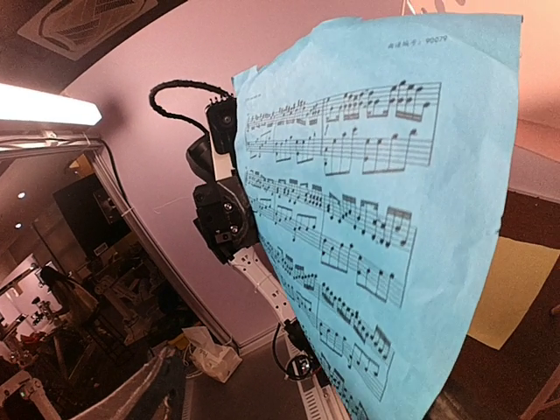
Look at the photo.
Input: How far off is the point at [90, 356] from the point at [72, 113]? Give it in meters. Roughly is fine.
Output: about 3.88 m
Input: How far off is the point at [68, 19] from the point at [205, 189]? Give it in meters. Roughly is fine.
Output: about 2.18 m
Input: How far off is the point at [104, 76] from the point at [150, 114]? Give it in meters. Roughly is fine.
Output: about 0.17 m
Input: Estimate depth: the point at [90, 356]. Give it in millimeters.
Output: about 2951 mm
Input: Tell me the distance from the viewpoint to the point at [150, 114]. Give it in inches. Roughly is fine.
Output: about 26 in
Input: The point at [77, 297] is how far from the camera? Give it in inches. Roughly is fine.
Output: about 101 in
